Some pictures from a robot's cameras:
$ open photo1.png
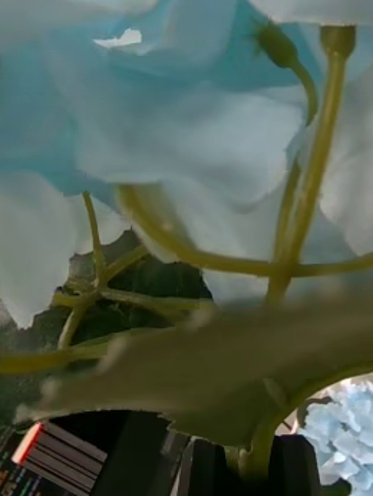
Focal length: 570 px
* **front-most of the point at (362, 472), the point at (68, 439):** point at (362, 472)
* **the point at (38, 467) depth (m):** 1.90
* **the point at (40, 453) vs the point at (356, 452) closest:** point at (356, 452)
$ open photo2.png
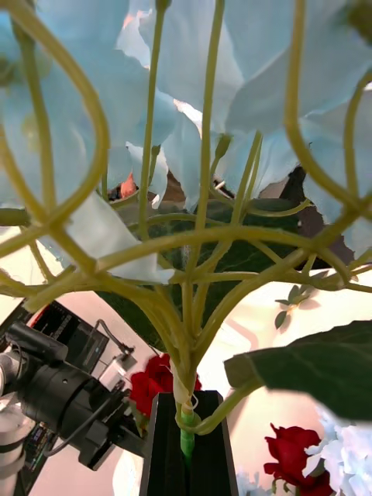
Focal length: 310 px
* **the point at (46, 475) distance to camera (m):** 1.64
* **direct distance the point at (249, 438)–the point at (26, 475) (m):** 1.56
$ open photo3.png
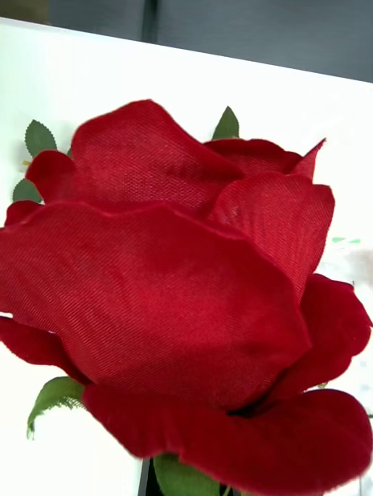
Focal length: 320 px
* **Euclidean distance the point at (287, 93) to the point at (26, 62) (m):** 0.31
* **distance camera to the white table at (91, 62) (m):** 0.36
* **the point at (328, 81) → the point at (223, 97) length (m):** 0.14
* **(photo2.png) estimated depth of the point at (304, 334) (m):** 0.59
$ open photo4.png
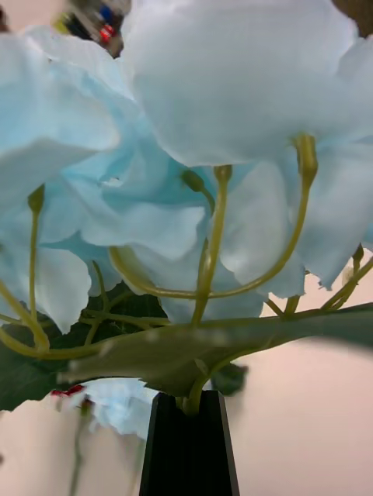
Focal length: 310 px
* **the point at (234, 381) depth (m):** 0.34
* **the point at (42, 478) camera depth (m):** 0.43
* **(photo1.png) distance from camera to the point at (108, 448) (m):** 2.02
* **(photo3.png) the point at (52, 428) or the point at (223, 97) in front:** point at (52, 428)
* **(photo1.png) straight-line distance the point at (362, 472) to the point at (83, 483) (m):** 1.52
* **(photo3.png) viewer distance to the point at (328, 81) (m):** 0.41
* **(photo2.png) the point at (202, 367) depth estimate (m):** 0.83
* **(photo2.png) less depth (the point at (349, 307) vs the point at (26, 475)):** point at (349, 307)
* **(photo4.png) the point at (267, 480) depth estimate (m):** 0.28
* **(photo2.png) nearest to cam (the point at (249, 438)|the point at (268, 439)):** point at (268, 439)
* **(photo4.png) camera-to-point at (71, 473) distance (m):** 0.41
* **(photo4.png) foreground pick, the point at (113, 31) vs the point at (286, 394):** point at (286, 394)
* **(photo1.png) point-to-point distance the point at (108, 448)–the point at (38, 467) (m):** 0.23
